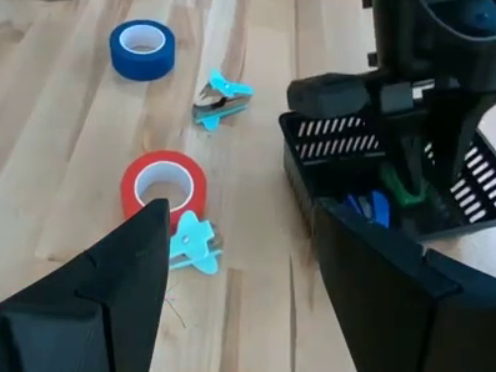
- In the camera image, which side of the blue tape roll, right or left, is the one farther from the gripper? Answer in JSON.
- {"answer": "left"}
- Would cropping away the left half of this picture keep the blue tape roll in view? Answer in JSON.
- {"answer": "no"}
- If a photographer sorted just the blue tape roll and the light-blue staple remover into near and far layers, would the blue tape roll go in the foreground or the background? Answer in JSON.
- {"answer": "the background"}
